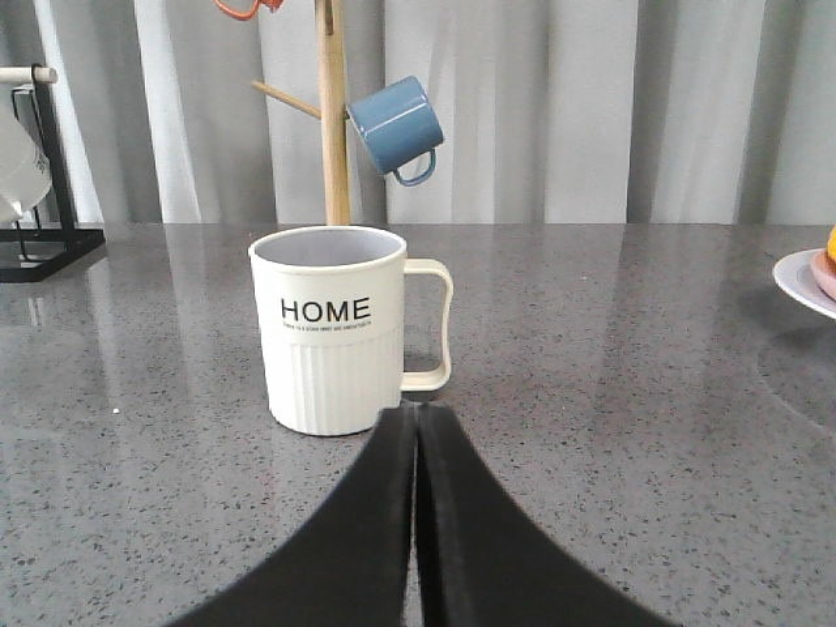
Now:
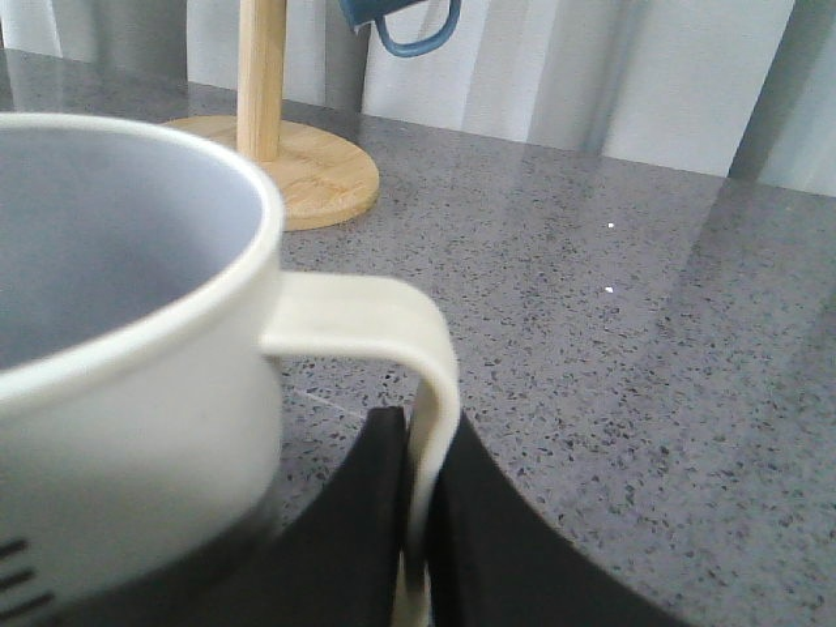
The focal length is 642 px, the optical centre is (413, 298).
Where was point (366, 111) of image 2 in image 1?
[390, 222]
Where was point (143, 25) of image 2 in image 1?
[246, 196]
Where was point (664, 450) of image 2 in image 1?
[561, 336]
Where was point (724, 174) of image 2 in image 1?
[624, 221]
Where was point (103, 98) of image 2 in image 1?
[239, 240]
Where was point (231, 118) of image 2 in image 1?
hidden
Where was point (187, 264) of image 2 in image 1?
[366, 254]
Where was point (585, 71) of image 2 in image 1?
[522, 174]
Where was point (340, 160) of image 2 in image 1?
hidden
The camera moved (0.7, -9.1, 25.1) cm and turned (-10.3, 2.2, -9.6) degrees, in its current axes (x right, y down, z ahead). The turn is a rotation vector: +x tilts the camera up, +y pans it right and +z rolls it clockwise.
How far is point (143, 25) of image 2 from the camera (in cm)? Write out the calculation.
Match in image 1: (246, 196)
Lens distortion: small
With the camera's turn undone = (246, 196) rotated by (10.3, -2.2, 9.6) degrees = (241, 41)
Disparity in x = 241 - 143 = 98 px
Pixels from centre = 241 - 413 = -172 px
Depth = (focal length × move right - pixels from centre × move ahead) / disparity = (642 × 0.7 - (-172) × 25.1) / 98 = (449.4 - (-4317.2)) / 98 = 4766.6 / 98 = 48.6 cm
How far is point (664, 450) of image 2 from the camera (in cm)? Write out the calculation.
Match in image 1: (561, 336)
Lens distortion: small
With the camera's turn undone = (561, 336) rotated by (10.3, -2.2, 9.6) degrees = (537, 243)
Disparity in y = 243 - 450 = -207 px
Pixels from centre = 243 - 298 = -55 px
Depth = (focal length × move down - pixels from centre × move ahead) / disparity = (642 × (-9.1) - (-55) × 25.1) / (-207) = (-5842.2 - (-1380.5)) / (-207) = -4461.7 / (-207) = 21.6 cm
